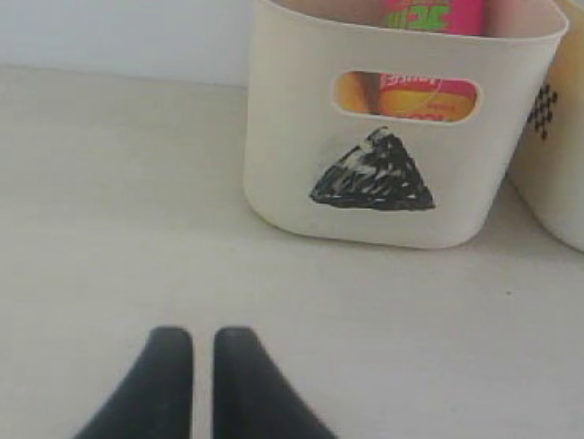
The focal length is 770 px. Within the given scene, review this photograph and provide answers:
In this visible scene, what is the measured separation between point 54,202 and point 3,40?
0.232m

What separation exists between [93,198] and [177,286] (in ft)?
0.345

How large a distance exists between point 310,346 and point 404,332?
2.20 inches

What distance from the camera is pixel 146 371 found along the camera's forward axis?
0.100 meters

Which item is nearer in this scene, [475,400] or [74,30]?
[475,400]

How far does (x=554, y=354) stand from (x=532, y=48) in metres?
0.162

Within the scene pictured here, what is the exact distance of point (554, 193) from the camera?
520 mm

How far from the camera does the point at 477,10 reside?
21.40 inches

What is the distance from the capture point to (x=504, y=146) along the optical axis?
0.460 m

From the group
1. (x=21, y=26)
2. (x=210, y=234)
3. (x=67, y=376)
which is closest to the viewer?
(x=67, y=376)

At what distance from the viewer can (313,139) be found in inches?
17.74

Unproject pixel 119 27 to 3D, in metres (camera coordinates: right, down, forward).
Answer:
(-0.146, -0.163, 0.644)

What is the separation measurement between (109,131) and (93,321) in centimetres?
21.7

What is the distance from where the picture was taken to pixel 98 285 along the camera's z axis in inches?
16.78

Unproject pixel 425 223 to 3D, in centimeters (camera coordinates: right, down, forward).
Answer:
(8.0, 0.2, 48.3)

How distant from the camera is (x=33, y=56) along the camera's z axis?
2.146 feet

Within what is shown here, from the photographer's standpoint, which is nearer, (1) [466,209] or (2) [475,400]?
(2) [475,400]

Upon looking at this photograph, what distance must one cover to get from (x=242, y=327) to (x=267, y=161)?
0.367 ft

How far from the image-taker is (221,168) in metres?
0.556

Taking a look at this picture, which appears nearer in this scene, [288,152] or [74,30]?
[288,152]

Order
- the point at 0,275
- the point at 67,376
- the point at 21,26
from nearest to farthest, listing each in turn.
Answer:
the point at 67,376 < the point at 0,275 < the point at 21,26

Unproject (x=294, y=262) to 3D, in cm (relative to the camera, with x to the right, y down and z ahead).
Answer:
(0.1, 2.6, 47.2)

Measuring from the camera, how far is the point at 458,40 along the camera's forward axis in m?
0.405
